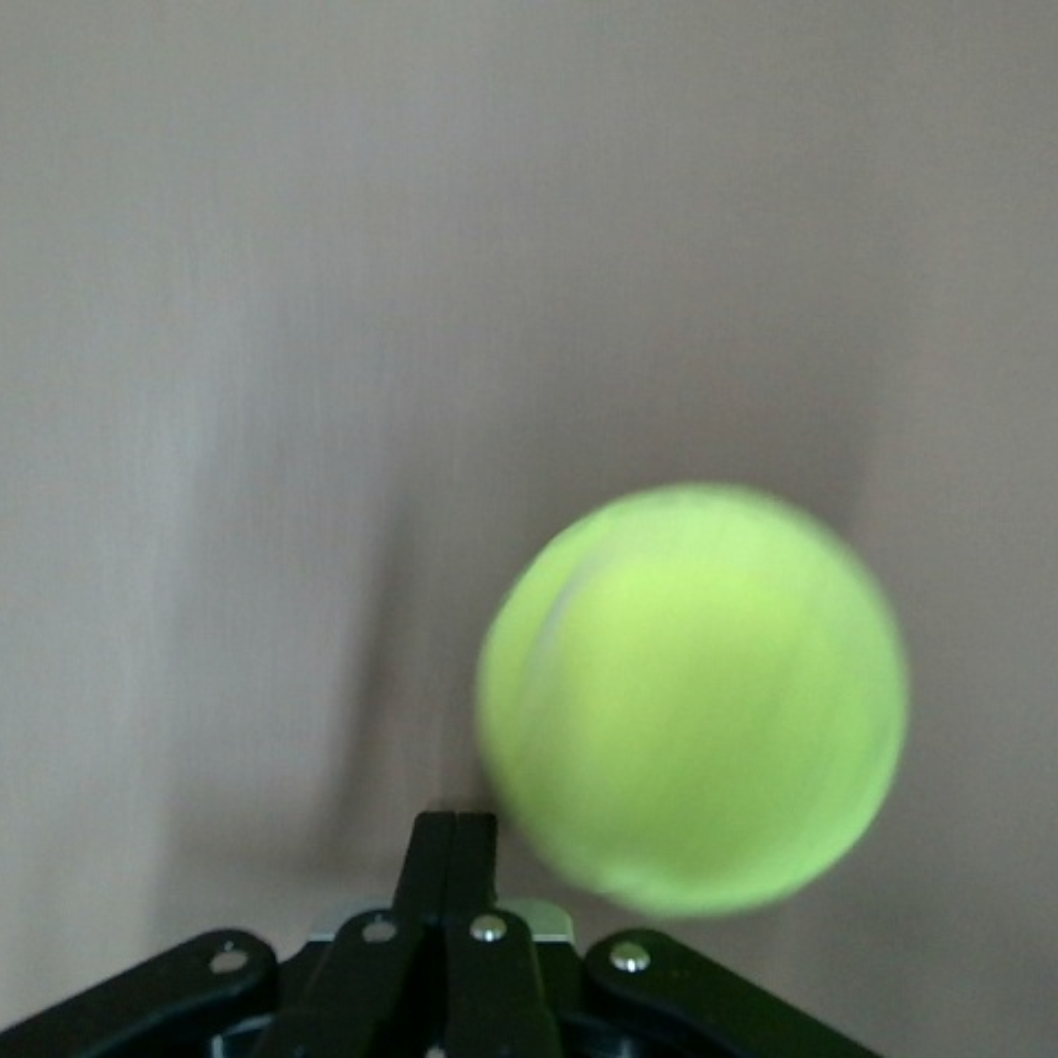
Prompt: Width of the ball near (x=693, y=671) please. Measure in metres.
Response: 0.079 metres

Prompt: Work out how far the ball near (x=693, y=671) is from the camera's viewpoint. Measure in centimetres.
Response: 15.1 centimetres

